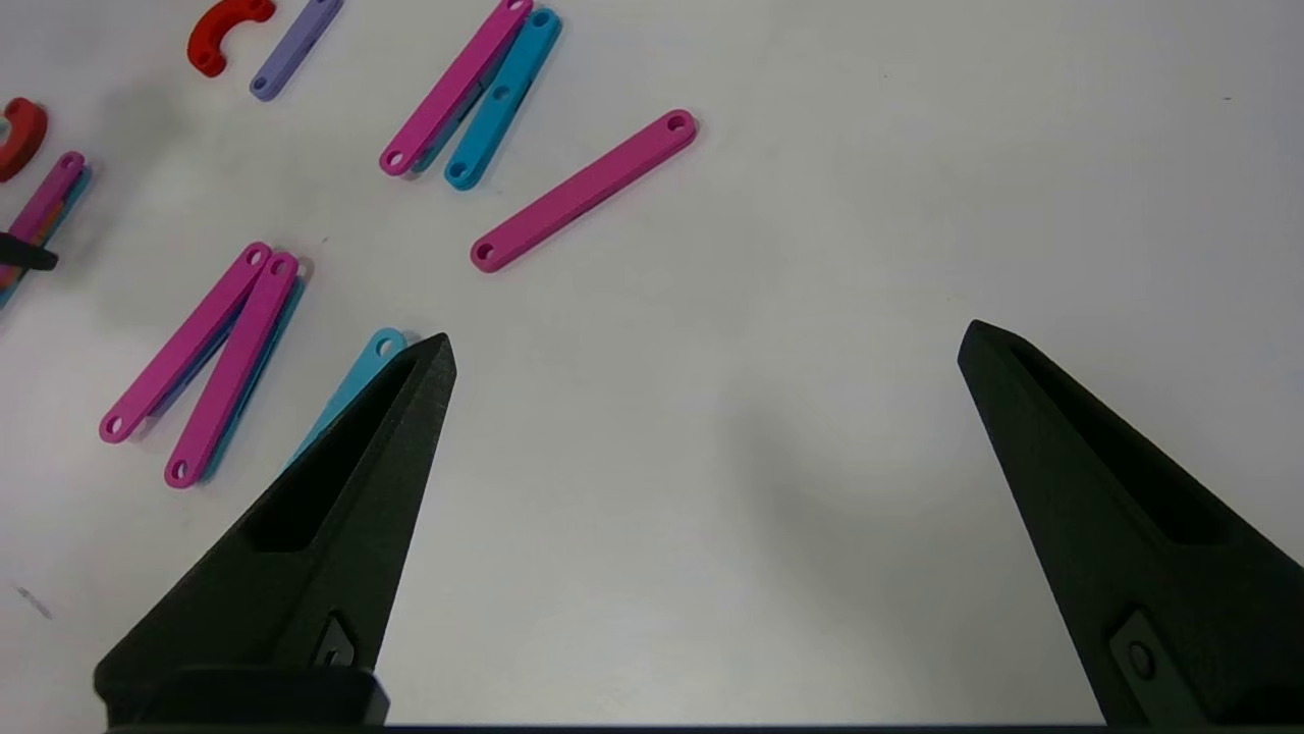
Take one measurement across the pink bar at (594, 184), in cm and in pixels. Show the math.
Real size ≈ 12.8 cm
Endpoints: (474, 265), (693, 118)
Size in the image = √((693 − 474)² + (265 − 118)²) = 264 px
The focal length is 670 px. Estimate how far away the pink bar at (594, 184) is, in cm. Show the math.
Depth = focal length × real size ÷ size in the image = 670 × 12.8 ÷ 264 = 32.5 cm
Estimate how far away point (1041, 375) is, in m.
0.10
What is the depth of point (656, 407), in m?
0.28
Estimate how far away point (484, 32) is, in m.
0.37
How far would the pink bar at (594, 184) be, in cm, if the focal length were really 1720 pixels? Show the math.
Depth = focal length × real size ÷ size in the image = 1720 × 12.8 ÷ 264 = 83.4 cm
